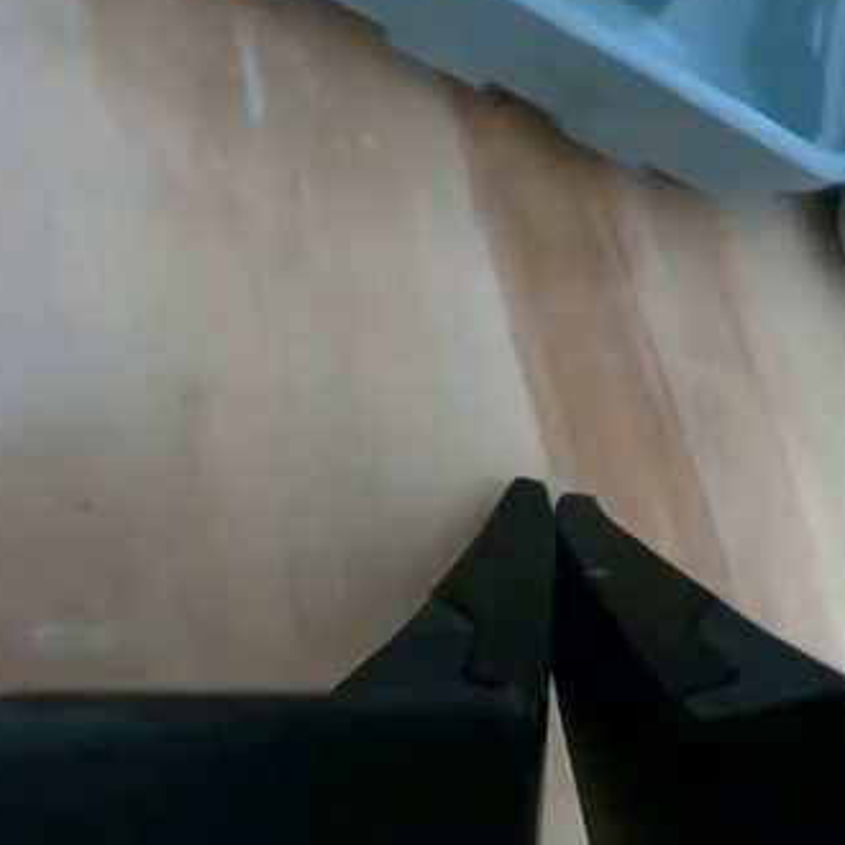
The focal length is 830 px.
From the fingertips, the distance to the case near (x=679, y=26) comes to 88mm.
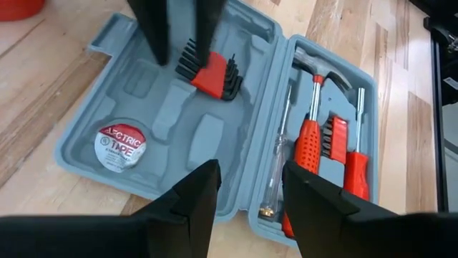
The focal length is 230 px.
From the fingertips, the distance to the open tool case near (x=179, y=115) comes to 101mm.
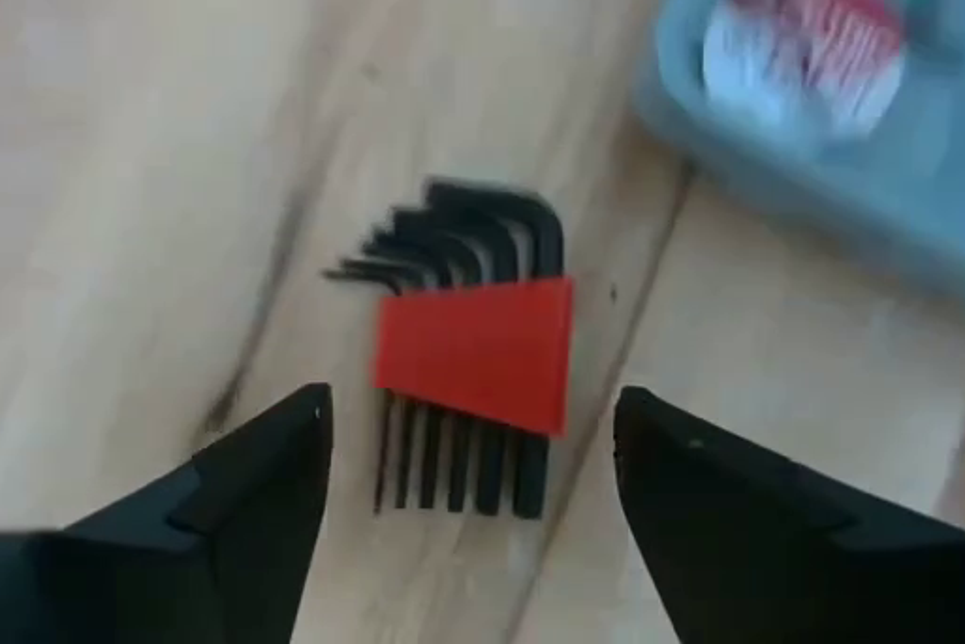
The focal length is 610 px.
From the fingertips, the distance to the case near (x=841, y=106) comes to 90mm.
